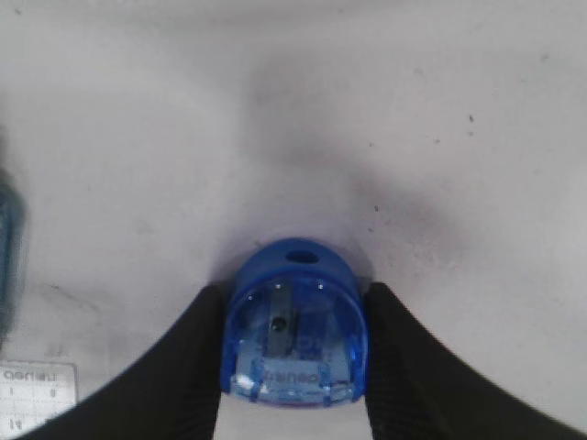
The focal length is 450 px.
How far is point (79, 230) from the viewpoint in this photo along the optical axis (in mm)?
114

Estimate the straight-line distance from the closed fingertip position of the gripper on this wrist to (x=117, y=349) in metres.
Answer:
0.05

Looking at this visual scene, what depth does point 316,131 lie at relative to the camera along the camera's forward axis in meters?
0.11

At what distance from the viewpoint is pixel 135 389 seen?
0.07m

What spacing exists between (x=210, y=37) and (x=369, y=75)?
1.46 inches

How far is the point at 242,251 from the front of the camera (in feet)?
0.39

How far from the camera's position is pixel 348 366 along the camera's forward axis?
0.350ft

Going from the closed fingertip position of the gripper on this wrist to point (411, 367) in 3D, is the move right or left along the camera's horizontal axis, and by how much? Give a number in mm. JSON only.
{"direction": "right", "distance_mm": 21}

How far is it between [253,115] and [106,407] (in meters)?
0.07

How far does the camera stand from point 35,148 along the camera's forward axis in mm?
107

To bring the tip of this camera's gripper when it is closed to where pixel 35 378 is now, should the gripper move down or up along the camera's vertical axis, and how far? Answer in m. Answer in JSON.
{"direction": "down", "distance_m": 0.020}

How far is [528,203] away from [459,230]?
0.02 m

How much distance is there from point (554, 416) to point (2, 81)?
17.8cm

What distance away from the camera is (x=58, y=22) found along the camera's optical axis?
9.9cm

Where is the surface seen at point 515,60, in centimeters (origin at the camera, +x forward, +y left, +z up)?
(10.6, -5.1, 3.3)

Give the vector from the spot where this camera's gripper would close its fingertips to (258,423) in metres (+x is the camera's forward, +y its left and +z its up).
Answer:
(0.015, 0.010, -0.041)

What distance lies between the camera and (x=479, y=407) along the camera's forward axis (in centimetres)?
6.6

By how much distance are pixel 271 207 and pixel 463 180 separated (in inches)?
1.94

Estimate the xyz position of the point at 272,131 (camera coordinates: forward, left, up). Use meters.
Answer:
(0.108, 0.005, 0.017)

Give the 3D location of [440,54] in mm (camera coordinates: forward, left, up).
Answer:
(105, -34, 34)

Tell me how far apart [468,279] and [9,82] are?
0.404ft

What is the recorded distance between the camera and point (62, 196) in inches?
4.36
